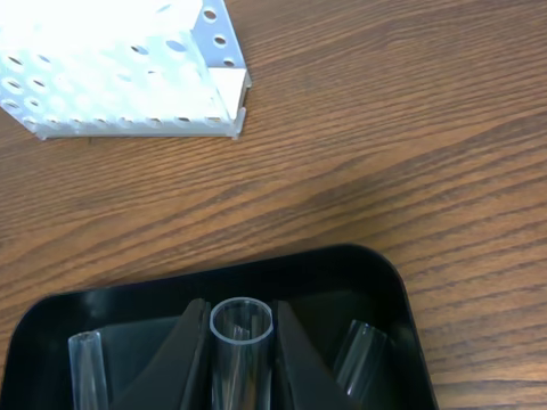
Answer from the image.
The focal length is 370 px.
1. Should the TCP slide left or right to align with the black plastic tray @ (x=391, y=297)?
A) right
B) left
A) right
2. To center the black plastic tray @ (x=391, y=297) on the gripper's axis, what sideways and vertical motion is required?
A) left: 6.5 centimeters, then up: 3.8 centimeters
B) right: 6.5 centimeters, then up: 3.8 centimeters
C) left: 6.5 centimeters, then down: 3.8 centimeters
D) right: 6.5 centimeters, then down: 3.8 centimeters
D) right: 6.5 centimeters, then down: 3.8 centimeters
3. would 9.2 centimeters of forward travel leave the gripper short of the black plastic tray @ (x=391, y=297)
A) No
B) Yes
A) No
